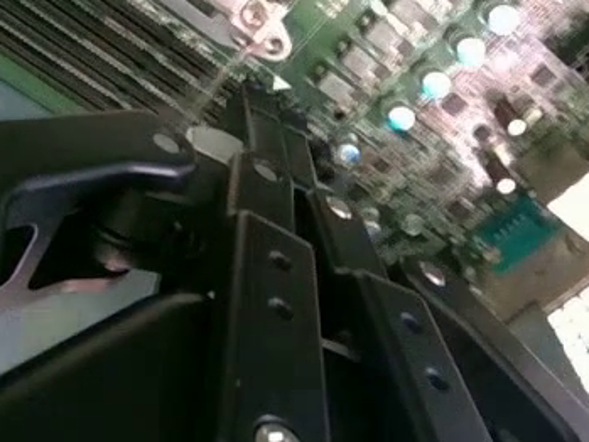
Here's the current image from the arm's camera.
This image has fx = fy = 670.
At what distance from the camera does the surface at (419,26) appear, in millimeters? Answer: 201 mm
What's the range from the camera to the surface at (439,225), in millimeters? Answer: 249 mm
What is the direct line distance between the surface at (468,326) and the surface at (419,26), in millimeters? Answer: 117 mm
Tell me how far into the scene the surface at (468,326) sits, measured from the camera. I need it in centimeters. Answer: 11.2 cm
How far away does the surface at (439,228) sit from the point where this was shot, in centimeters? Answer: 24.9 cm
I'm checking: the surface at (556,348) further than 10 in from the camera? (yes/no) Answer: No
